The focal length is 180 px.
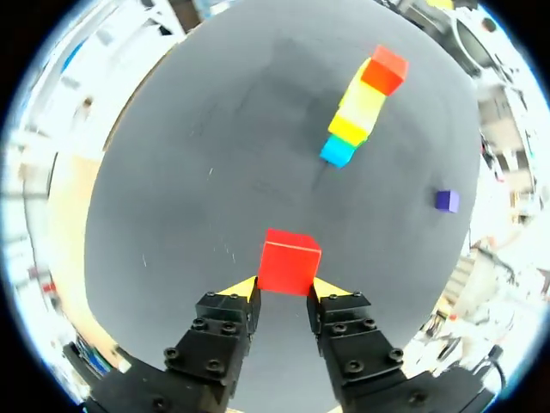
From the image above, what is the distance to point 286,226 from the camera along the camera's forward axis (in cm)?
20.5

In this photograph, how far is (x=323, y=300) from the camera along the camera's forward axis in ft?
0.26

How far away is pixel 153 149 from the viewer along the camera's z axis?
196 millimetres

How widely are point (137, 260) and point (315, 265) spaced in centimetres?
26.0

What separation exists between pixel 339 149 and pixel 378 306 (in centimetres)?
22.3

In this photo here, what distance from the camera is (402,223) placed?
209mm

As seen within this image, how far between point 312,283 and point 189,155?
7.96 inches

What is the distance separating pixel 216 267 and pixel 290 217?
10.8cm

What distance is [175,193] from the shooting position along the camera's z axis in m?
0.20

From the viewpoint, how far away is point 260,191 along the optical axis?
0.666 ft

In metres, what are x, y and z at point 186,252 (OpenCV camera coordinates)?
(-0.123, 0.053, 0.201)

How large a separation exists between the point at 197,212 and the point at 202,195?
0.02 meters

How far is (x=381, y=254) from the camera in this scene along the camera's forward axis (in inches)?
8.24

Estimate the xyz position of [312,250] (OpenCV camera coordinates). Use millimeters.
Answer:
(15, 21, 92)

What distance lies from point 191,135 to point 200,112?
0.115 ft

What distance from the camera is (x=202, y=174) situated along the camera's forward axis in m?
0.20

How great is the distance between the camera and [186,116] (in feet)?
0.65

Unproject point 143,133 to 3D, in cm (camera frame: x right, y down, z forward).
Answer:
(-21.0, -11.5, 19.4)
